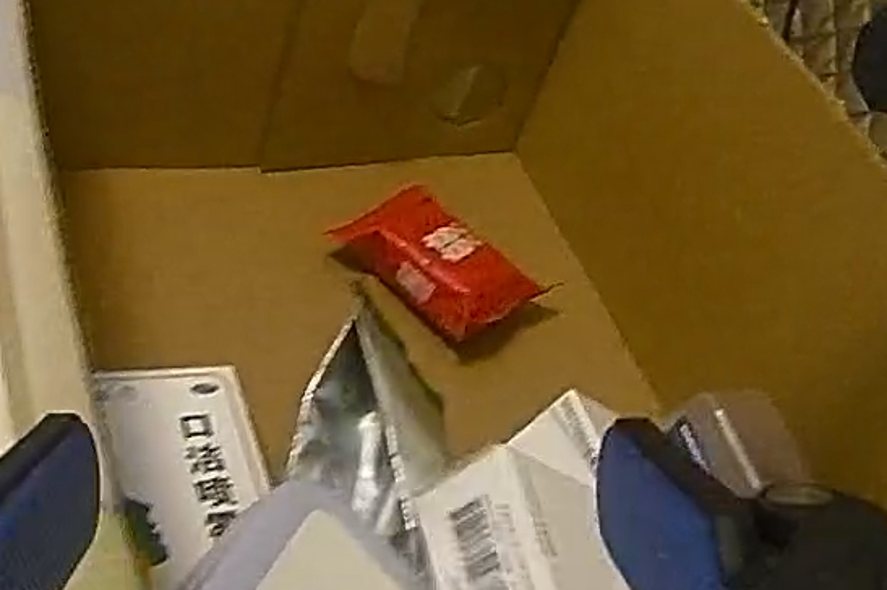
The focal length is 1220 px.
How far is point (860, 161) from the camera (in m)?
0.305
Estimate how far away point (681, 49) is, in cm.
37.5
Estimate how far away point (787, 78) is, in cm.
33.2
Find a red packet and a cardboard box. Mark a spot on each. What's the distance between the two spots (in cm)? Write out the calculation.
Red packet: pixel (411, 243), depth ≈ 39.0 cm
Cardboard box: pixel (231, 46), depth ≈ 38.9 cm
Gap across the image ≈ 8.6 cm
Depth gap = 39.0 - 38.9 = 0.1 cm
Straight-line distance = √(gap across the image² + depth gap²) = √(8.6² + 0.1²) = 8.6 cm
